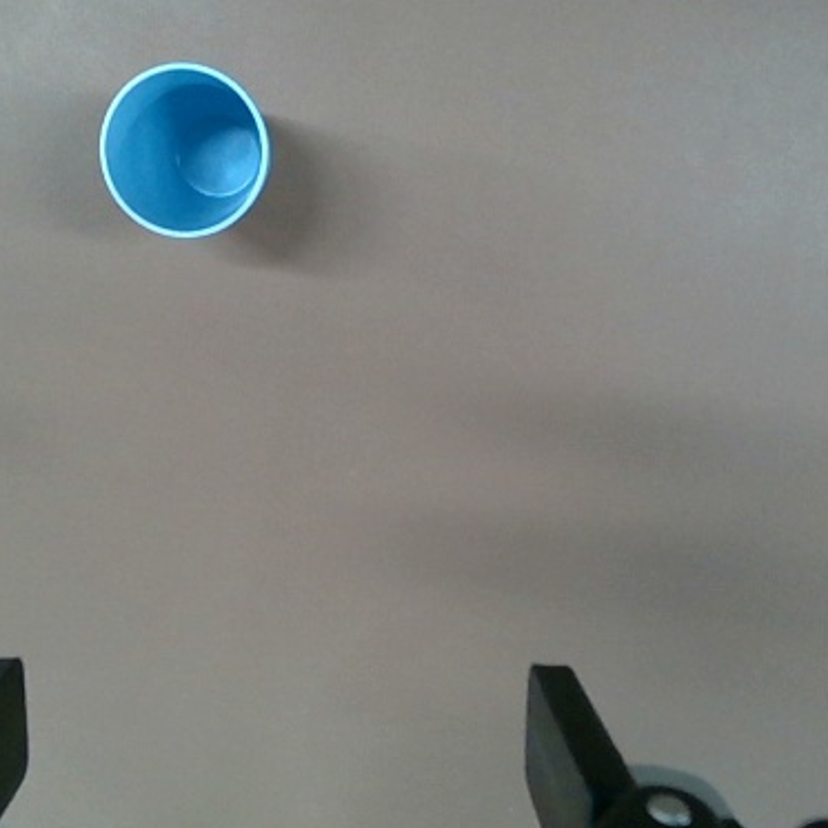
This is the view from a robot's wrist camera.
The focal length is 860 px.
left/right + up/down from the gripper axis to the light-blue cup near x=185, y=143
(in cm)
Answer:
left 7.5 centimeters / up 15.0 centimeters
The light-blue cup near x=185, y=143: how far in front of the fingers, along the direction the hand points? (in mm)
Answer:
346 millimeters
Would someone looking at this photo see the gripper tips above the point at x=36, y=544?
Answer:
no
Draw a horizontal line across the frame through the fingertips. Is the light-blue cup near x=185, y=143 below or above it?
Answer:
above
